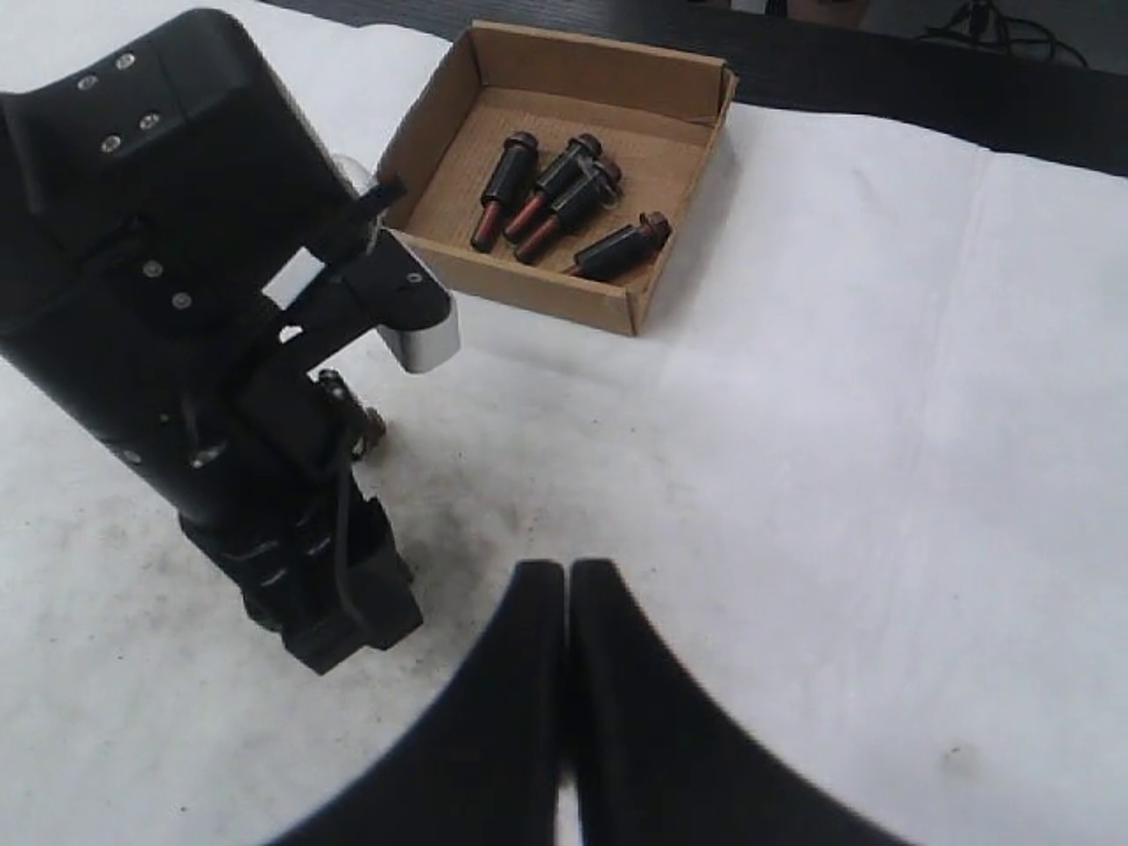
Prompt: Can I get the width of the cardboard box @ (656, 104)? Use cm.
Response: 16

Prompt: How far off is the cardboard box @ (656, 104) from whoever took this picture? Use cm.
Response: 48

